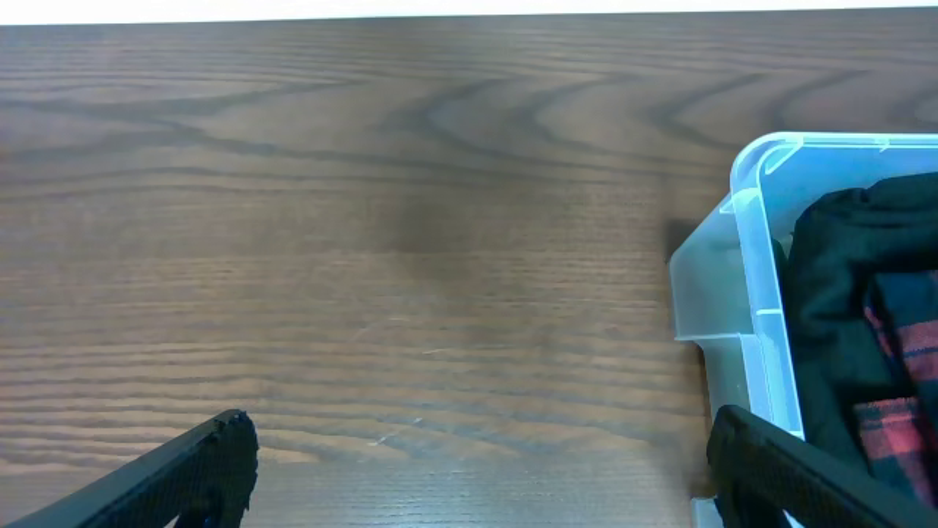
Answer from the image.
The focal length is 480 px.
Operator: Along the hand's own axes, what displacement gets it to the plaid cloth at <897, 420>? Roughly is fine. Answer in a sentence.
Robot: Using the gripper's own axes, the move from the fingertips to the plaid cloth at <897, 420> is 20 centimetres right, 9 centimetres down and 9 centimetres forward.
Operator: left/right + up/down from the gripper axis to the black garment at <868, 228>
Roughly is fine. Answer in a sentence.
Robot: The alignment correction needed for the black garment at <868, 228> in the tool frame is 22 centimetres right and 2 centimetres down.
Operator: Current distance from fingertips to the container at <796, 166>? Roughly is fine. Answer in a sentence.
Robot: Distance from the claw tips to the container is estimated at 23 centimetres.
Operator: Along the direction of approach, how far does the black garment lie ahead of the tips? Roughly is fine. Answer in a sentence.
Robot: The gripper's remaining advance to be level with the black garment is 17 centimetres.
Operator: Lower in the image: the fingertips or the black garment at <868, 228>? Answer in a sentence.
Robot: The fingertips are lower in the image.
